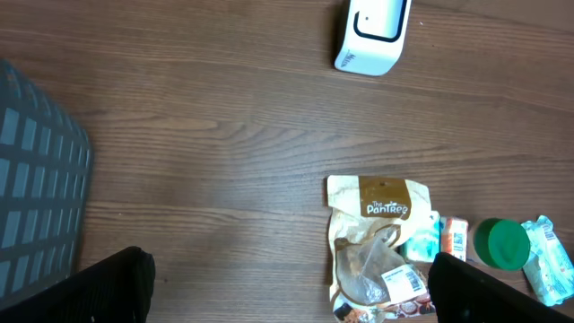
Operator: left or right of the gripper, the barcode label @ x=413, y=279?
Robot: right
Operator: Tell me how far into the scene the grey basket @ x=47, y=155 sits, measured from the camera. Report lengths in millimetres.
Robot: approximately 256 mm
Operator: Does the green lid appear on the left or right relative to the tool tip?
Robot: right
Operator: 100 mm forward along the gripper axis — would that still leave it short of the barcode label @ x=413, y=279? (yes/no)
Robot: yes
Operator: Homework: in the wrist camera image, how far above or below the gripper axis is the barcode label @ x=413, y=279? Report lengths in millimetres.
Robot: 228 mm down
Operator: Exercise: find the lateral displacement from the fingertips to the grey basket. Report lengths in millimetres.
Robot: 214 mm left
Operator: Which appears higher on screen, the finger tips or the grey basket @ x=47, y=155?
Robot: the grey basket @ x=47, y=155
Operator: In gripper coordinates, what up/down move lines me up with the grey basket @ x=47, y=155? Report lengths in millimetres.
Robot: 35 mm down
